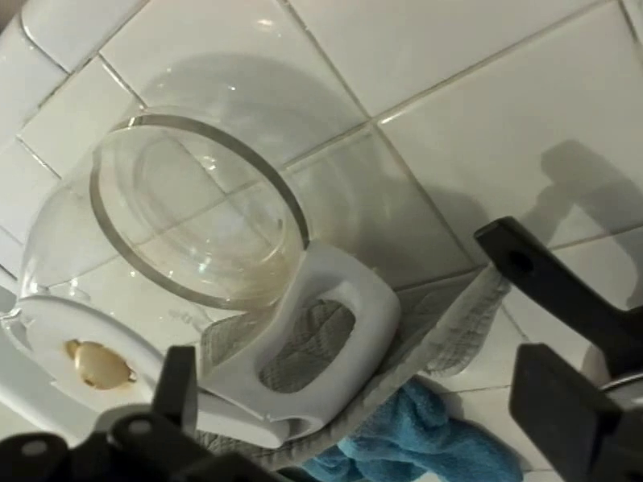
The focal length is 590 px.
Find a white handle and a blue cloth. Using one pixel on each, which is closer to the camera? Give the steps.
White handle: at (335, 278), depth ~ 27.9 cm
Blue cloth: at (410, 441), depth ~ 43.9 cm
Depths: 27.9 < 43.9
Closer: white handle
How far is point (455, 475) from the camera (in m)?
0.477
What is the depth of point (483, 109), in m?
0.277
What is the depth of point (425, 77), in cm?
27.6
